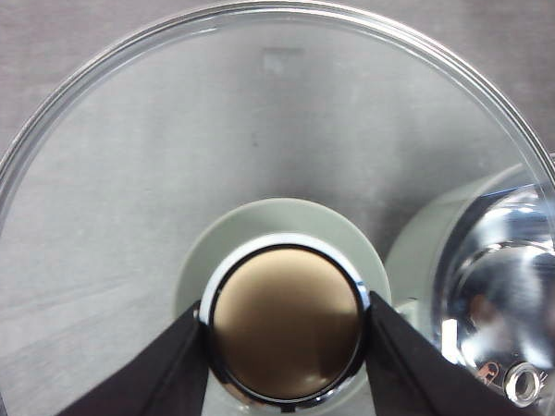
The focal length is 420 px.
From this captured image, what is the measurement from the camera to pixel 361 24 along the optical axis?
0.163 metres

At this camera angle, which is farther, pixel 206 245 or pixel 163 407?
pixel 206 245

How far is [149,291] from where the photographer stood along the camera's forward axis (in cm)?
41.3

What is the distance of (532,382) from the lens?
319 mm

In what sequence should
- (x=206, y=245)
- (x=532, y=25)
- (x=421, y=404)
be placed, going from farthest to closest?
(x=532, y=25) > (x=206, y=245) > (x=421, y=404)

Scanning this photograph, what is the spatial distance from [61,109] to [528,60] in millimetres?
483

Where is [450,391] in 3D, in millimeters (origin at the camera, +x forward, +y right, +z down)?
(76, 31, 33)

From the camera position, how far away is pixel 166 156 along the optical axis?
440 mm

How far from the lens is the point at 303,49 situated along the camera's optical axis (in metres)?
0.465

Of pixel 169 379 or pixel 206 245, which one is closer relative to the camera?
pixel 169 379

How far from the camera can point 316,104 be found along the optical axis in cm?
45.1

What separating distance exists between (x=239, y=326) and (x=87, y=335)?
35.2 cm

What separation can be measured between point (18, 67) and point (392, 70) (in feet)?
1.329

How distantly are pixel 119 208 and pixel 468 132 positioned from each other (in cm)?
37.0

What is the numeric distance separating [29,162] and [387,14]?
42.8 centimetres

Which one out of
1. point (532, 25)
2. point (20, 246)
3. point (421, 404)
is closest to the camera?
point (421, 404)

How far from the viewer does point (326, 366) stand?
10.8 centimetres

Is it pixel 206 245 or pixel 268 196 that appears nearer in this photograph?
pixel 206 245

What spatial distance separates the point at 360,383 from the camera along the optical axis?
0.129 m

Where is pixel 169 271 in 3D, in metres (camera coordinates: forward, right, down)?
(0.416, -0.105, 0.062)

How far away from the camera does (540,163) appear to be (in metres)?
0.165

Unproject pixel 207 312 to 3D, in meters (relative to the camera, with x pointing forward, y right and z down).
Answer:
(0.111, -0.018, 0.028)
